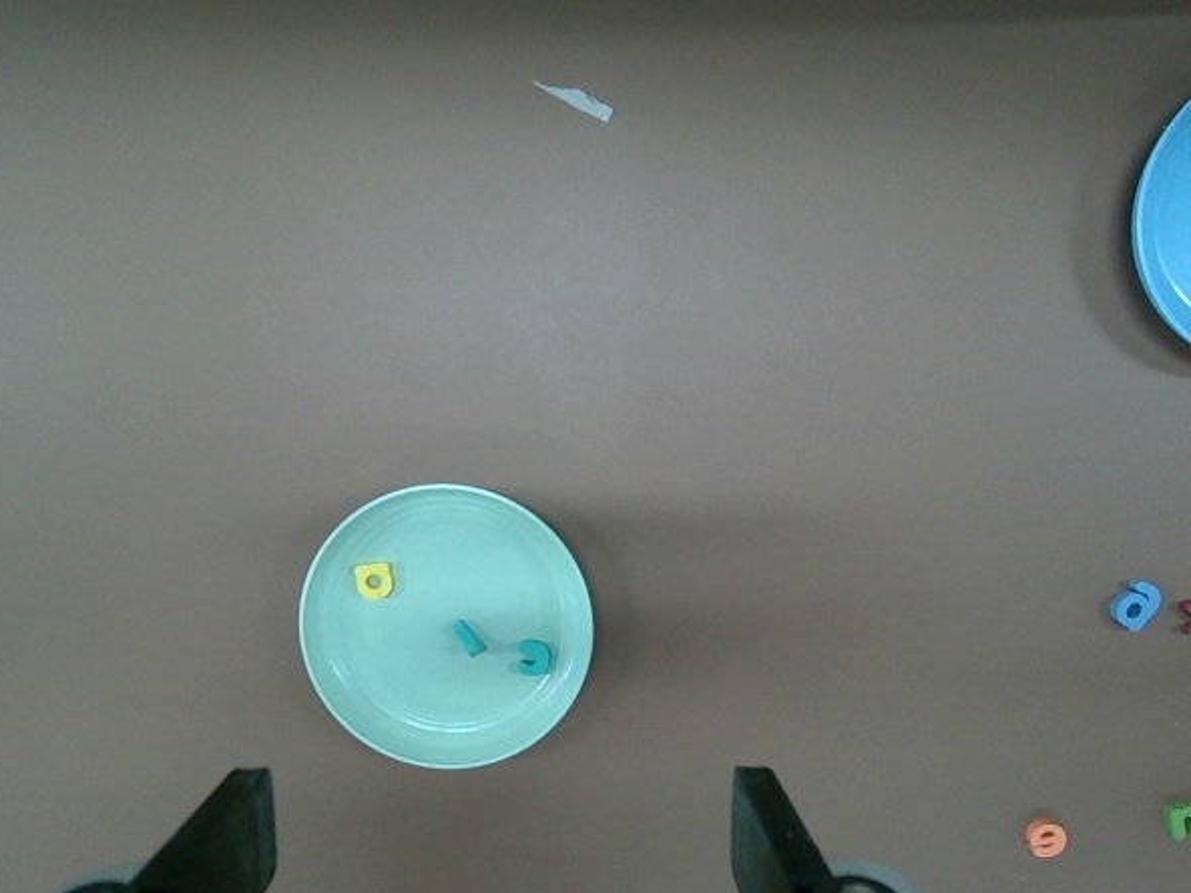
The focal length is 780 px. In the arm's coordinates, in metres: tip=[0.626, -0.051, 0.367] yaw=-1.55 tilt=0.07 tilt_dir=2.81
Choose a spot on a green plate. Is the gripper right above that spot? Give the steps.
Green plate: pixel (446, 703)
Going straight down, the gripper lands at: (553, 496)
Gap right in the picture ≈ -0.077 m
Gap up in the picture ≈ -0.144 m
Picture right, in the arm's axes = (cos(yaw), sin(yaw)) = (cos(-1.55), sin(-1.55)) = (0.021, -1.000)
Picture up, in the arm's axes = (-sin(yaw), cos(yaw)) = (1.000, 0.021)
Move = gap right × picture right + gap up × picture up = -0.077 × (0.021, -1.000) + (-0.144) × (1.000, 0.021) = (-0.146, 0.074) m
Target = tip + move = (0.626, -0.051) + (-0.146, 0.074) = (0.480, 0.023) m
Distance to move = √((-0.146)² + 0.074²) = 0.164 m
Lined up (within 0.02 m)? 0.164 ≥ 0.02, so no
